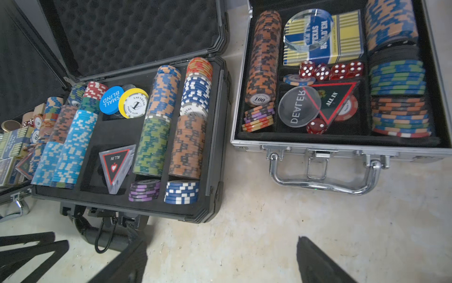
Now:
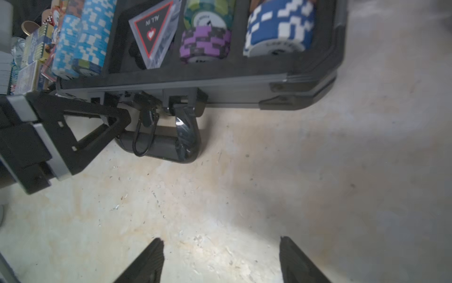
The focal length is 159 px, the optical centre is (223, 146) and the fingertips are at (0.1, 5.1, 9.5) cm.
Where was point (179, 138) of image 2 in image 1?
[130, 241]
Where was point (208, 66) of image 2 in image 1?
[146, 204]
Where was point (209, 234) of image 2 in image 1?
out of view
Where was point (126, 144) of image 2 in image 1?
[89, 239]
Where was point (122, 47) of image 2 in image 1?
[92, 167]
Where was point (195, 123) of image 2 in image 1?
[140, 232]
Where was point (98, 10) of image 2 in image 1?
[76, 145]
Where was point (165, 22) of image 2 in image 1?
[124, 161]
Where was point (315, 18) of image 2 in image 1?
[198, 187]
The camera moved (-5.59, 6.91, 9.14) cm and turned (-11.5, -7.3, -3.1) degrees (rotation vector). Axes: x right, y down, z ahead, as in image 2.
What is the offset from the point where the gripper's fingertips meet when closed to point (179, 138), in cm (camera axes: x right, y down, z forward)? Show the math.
Match in image 1: (130, 241)
Lens distortion: small, but non-square pixels can throw off triangulation
Estimated depth: about 14.2 cm
Right of the camera = (x - centre x) * depth / focal length = (179 - 223) * 14.2 / 159 = -3.9 cm
Down from the camera = (y - centre y) * depth / focal length = (138 - 146) * 14.2 / 159 = -0.7 cm
Offset = (right, down, depth) - fingertips = (-3.9, -0.7, 14.2) - (0.1, 5.1, 9.5) = (-4.0, -5.8, 4.7) cm
Is that point where the fingertips would close? no
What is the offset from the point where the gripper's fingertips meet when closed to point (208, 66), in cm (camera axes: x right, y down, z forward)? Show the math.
Match in image 1: (146, 204)
Lens distortion: small, but non-square pixels can throw off triangulation
Estimated depth: about 10.7 cm
Right of the camera: about -1.0 cm
Down from the camera: about -5.0 cm
Offset = (right, down, depth) - fingertips = (-1.0, -5.0, 10.7) - (0.1, 5.1, 9.5) = (-1.1, -10.1, 1.2) cm
Is that point where the fingertips would close? no
